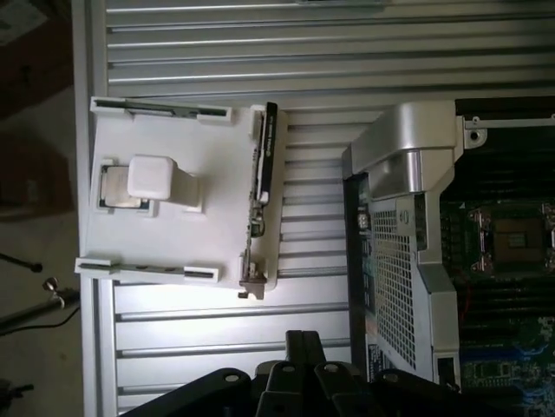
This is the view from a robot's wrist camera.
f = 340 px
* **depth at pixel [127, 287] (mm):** 371
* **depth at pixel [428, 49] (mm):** 384
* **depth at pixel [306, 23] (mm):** 382
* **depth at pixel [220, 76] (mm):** 380
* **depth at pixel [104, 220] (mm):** 364
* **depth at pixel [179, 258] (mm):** 363
